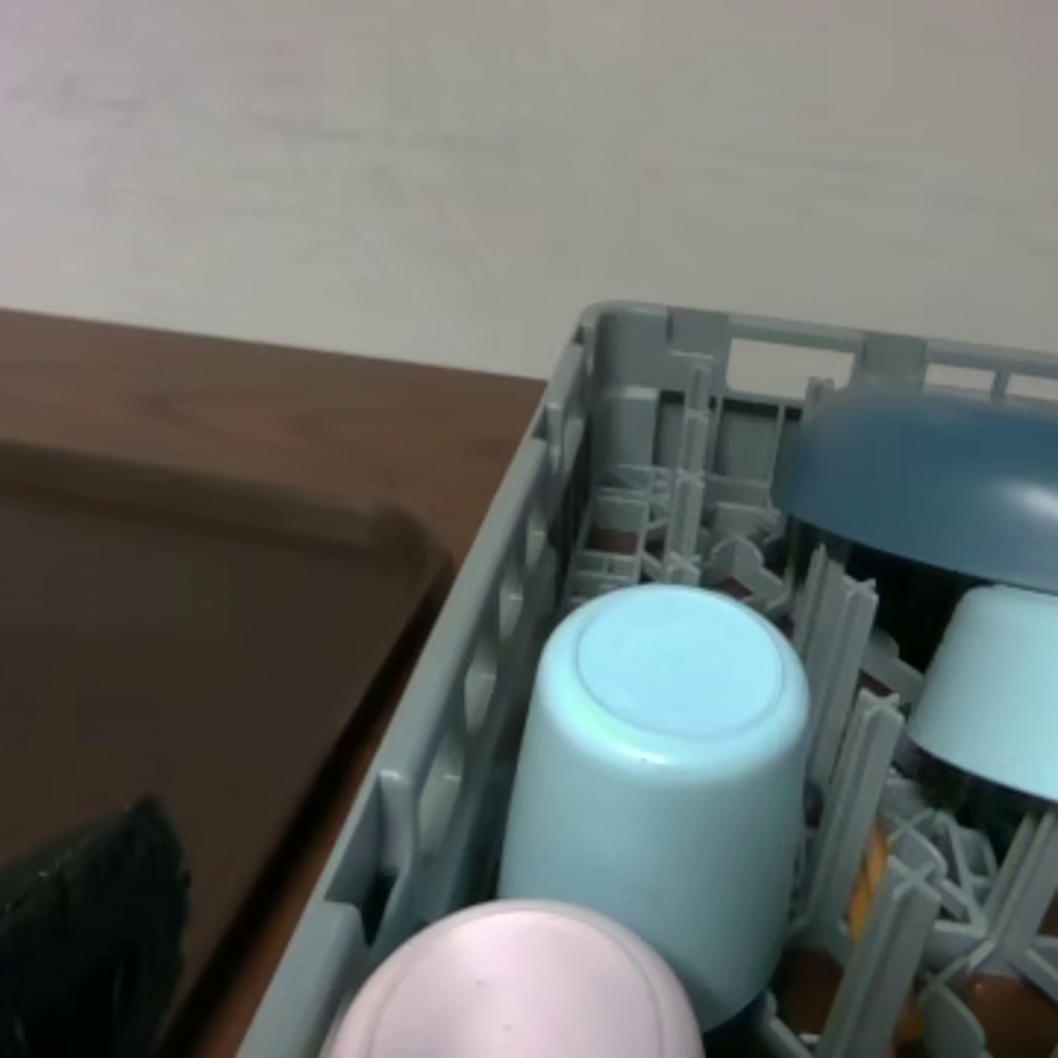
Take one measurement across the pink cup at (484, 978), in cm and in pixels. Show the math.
Real span ≈ 4.6 cm
Endpoints: (371, 978), (674, 978)
Apparent span = 674 − 371 = 303 px
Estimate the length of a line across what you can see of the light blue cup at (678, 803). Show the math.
Real span ≈ 6.0 cm
Endpoints: (517, 771), (799, 828)
Apparent span = √((799 − 517)² + (828 − 771)²) = 288 px
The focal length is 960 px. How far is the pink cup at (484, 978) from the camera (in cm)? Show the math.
Distance = focal length × real span / apparent span = 960 × 4.6 / 303 = 14.6 cm
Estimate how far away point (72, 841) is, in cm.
8.0
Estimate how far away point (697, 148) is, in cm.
54.0
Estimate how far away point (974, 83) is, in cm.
50.6
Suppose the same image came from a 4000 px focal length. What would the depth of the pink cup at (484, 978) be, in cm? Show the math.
Distance = focal length × real span / apparent span = 4000 × 4.6 / 303 = 60.7 cm
